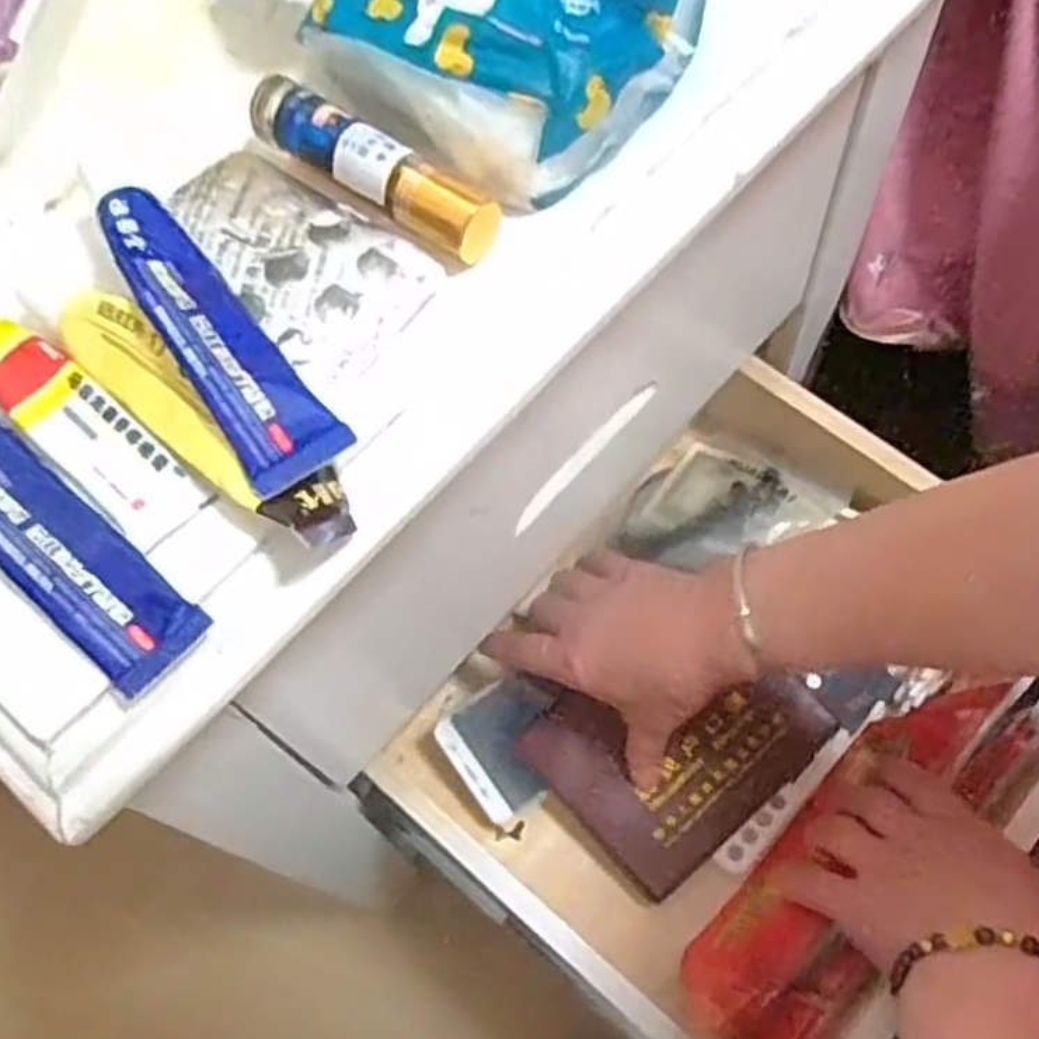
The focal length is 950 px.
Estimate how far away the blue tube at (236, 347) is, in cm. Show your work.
Edge pixels: (125, 186), (310, 481)
Real size ≈ 9.4 cm
Apparent size = √((310 - 125)² + (481 - 186)²) = 348 px
Depth = focal length · real size / apparent size = 950 · 9.4 / 348 = 25.7 cm
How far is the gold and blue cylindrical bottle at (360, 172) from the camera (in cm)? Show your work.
Edge pixels: (253, 93), (492, 246)
Real size ≈ 8.3 cm
Apparent size = √((492 - 253)² + (246 - 93)²) = 284 px
Depth = focal length · real size / apparent size = 950 · 8.3 / 284 = 27.8 cm
